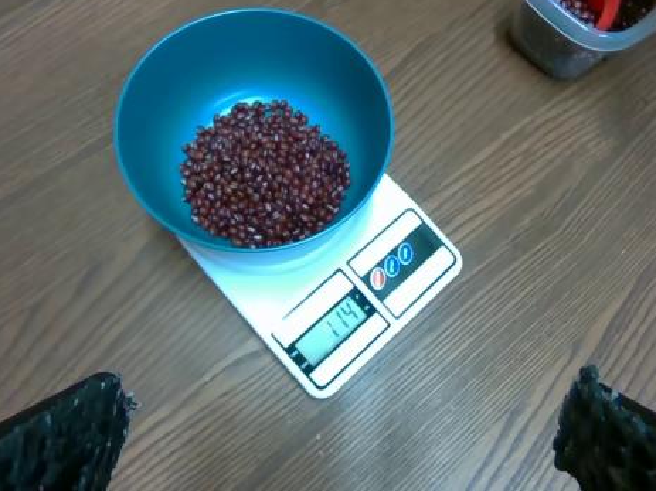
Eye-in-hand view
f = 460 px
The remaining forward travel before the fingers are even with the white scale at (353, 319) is 199 millimeters.
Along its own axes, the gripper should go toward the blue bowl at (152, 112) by 131 millimeters to the left and 14 millimeters up.
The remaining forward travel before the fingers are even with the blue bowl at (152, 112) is 234 millimeters.
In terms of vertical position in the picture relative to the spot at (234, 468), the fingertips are further up.
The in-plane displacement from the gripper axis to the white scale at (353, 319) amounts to 1 millimeter to the right and 125 millimeters down.
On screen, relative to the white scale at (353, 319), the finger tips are lower.
